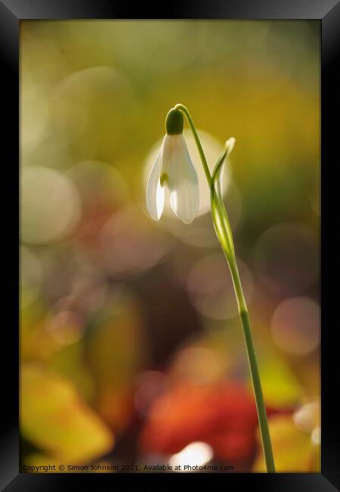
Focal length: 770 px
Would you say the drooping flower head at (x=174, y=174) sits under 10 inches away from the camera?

yes

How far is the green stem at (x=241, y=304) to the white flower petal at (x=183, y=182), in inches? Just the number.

1.3

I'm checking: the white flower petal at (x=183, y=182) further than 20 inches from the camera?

no

